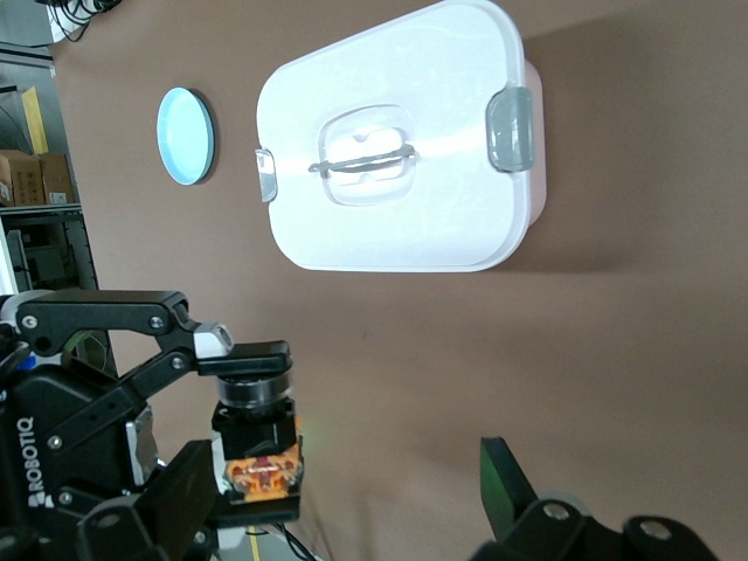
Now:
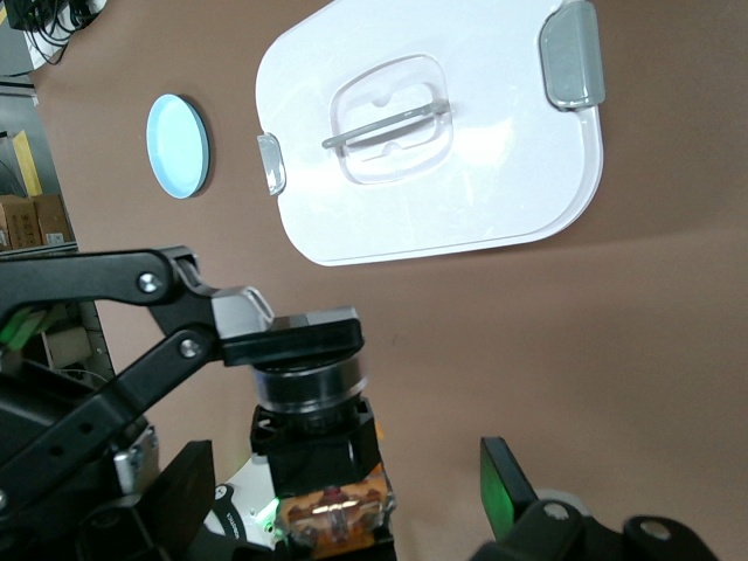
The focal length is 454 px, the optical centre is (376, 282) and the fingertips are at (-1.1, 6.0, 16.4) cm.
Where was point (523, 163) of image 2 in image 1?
[467, 207]
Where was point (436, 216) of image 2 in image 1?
[397, 241]
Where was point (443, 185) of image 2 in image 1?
[405, 215]
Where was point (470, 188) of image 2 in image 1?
[425, 222]
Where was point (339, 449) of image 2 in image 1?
[268, 432]
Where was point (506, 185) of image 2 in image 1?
[453, 223]
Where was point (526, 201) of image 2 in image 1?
[468, 239]
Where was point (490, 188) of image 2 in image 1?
[441, 224]
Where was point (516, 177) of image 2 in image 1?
[461, 218]
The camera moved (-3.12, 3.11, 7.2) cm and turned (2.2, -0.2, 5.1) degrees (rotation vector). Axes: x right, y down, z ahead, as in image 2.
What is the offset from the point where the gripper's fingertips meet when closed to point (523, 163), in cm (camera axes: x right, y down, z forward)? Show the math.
Same point in image 1: (467, 207)
Lens distortion: small
With the camera's turn undone = (467, 207) rotated by (-2.2, 0.2, -5.1) degrees = (462, 217)
Parallax in x = 462 - 523 = -61 px
Pixels from centre = 462 - 376 = 86 px
Depth = (focal length × move right - pixels from centre × move ahead) / parallax = (454 × (-3.12) - 86 × 7.2) / (-61) = (-1416.48 - 619.2) / (-61) = -2035.68 / (-61) = 33.4 cm
Right of the camera = (x - centre x) × depth / focal length = (523 - 376) × 33.4 / 454 = 10.8 cm
Down from the camera = (y - centre y) × depth / focal length = (163 - 282) × 33.4 / 454 = -8.8 cm
Offset = (right, down, depth) - fingertips = (10.8, -8.8, 33.4) - (-1.1, 6.0, 16.4) = (11.9, -14.8, 17.0) cm
Between the fingers? no
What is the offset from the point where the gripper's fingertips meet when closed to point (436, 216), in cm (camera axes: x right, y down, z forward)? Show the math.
Same point in image 1: (397, 241)
Lens distortion: small
With the camera's turn undone = (397, 241) rotated by (-2.2, 0.2, -5.1) degrees = (396, 257)
Parallax in y = 257 - 216 = 41 px
Pixels from centre = 257 - 282 = -25 px
Depth = (focal length × move down - pixels from centre × move ahead) / parallax = (454 × 3.11 - (-25) × 7.2) / 41 = (1411.94 - (-180)) / 41 = 1591.94 / 41 = 38.8 cm
Right of the camera = (x - centre x) × depth / focal length = (436 - 376) × 38.8 / 454 = 5.1 cm
Down from the camera = (y - centre y) × depth / focal length = (216 - 282) × 38.8 / 454 = -5.6 cm
Offset = (right, down, depth) - fingertips = (5.1, -5.6, 38.8) - (-1.1, 6.0, 16.4) = (6.2, -11.6, 22.4) cm
Between the fingers? no
